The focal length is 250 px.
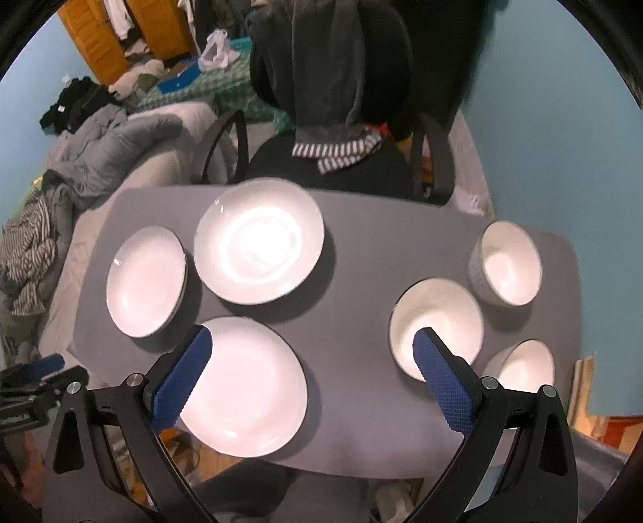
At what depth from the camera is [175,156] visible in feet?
2.719

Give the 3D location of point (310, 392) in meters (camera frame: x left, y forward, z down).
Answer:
(0.002, 0.273, 0.160)

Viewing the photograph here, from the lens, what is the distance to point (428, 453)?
0.226 m

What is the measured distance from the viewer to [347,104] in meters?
0.609

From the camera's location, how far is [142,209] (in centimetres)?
39.4

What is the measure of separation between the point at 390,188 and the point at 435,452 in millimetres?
599

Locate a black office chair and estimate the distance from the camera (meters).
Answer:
[387, 74], 0.501 meters

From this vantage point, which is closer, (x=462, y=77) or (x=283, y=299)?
(x=283, y=299)

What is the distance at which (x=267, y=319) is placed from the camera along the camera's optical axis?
0.308 meters

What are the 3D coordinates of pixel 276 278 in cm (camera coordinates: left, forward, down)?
(4.4, 30.4, 2.1)

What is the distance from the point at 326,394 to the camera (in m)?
0.270

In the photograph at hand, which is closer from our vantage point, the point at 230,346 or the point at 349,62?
the point at 230,346

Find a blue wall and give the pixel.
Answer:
(563, 141)

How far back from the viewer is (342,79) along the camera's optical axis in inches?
21.48

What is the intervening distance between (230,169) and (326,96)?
782mm

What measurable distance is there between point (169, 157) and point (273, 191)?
30.02 inches

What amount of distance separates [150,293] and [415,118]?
2.415 feet

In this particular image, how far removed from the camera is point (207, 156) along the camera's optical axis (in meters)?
0.495

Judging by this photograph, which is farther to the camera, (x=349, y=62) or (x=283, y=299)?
(x=349, y=62)
